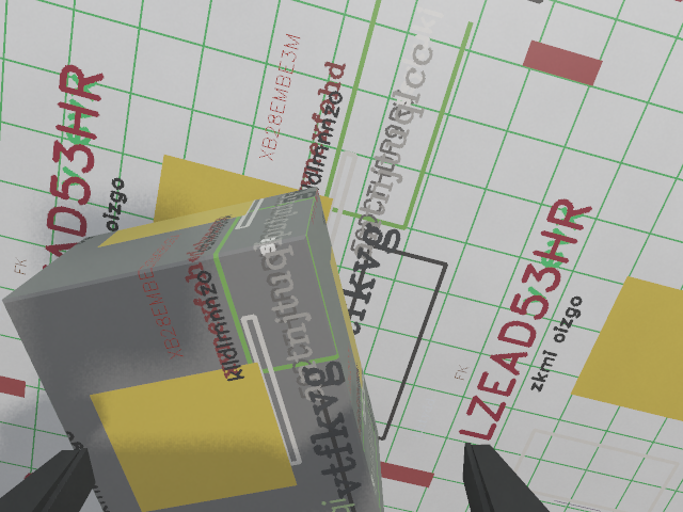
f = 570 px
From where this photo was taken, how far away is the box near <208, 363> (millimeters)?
148mm
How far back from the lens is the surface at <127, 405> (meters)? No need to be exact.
0.15m
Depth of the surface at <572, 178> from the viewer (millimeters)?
181mm
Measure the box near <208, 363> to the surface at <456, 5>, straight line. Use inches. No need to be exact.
5in
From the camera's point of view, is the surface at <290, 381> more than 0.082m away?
yes
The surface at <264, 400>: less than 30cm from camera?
yes
